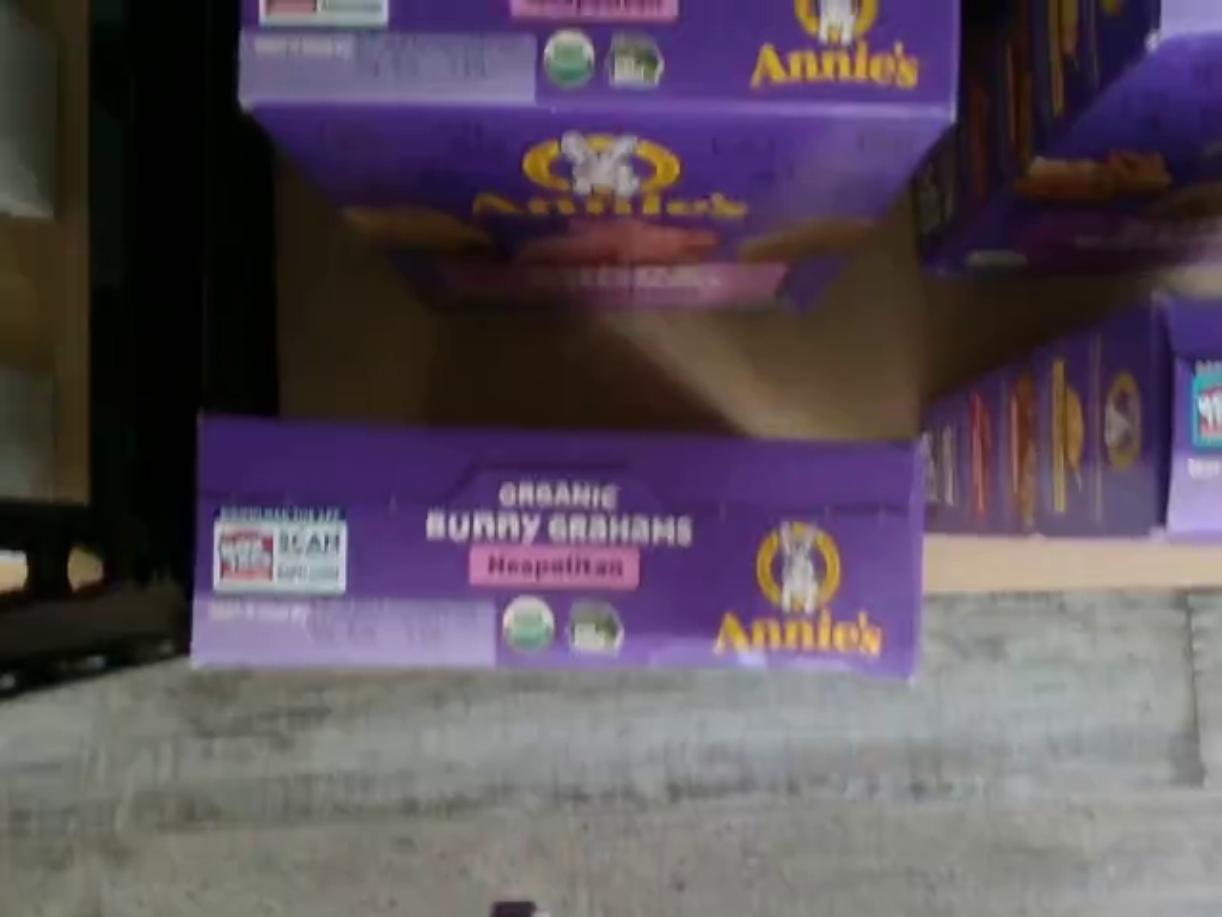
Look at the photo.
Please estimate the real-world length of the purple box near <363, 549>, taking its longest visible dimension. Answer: 0.135 metres
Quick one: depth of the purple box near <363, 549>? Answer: 0.215 metres
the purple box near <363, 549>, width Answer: 0.044 metres
